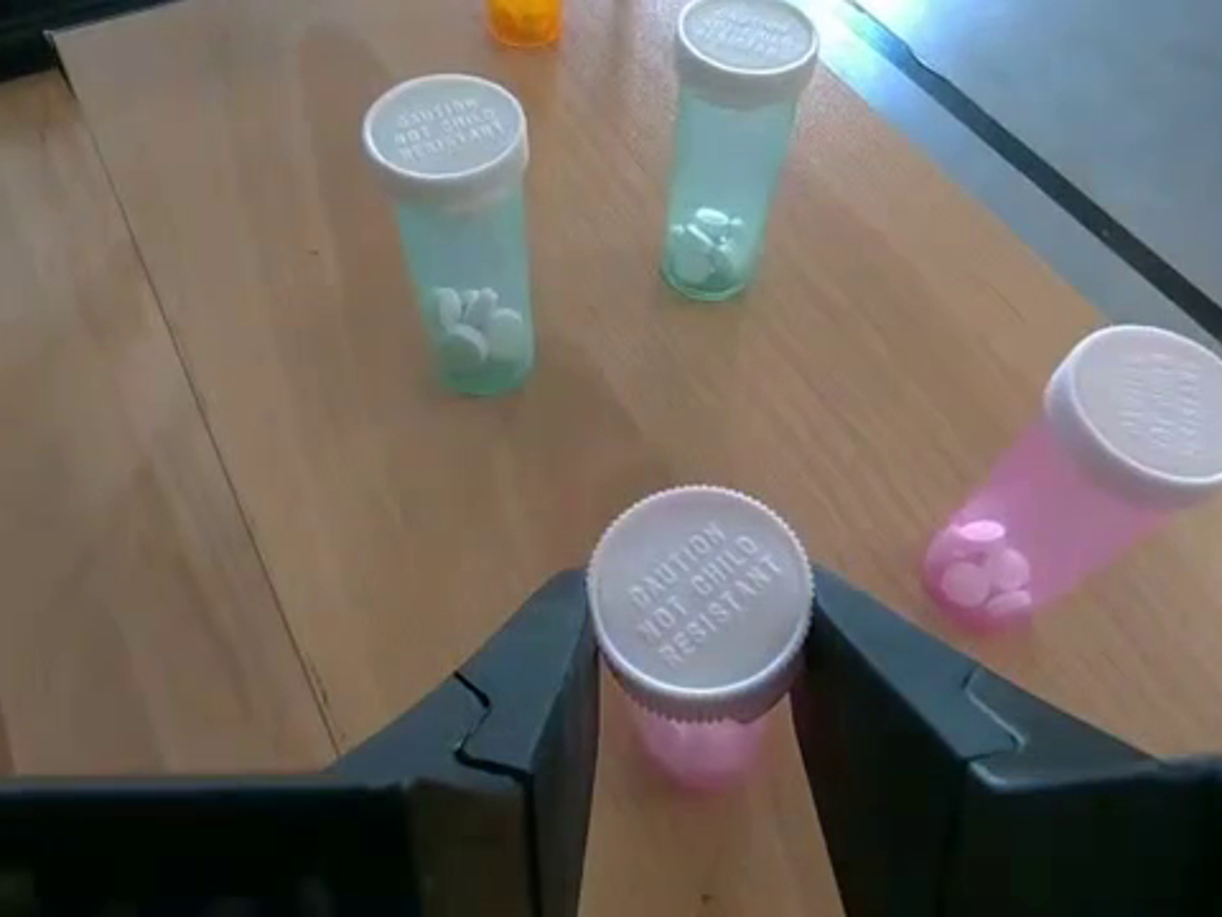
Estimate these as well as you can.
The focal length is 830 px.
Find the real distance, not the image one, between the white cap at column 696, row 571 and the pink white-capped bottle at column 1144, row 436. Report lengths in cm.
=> 6.4 centimetres
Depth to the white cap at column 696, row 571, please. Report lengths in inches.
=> 3.7 inches
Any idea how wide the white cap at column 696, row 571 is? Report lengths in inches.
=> 1.0 inches
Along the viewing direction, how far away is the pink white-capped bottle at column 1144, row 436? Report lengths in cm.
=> 10.8 centimetres
